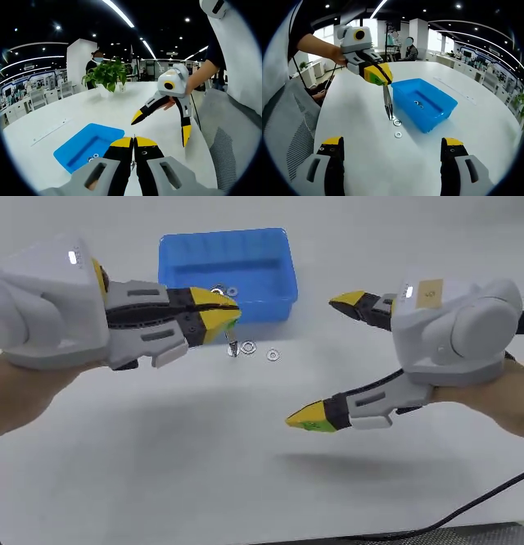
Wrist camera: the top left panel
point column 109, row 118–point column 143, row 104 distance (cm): 23.7
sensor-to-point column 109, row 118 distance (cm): 38.1
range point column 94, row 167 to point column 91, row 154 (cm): 18.6
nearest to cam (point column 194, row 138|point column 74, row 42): point column 194, row 138
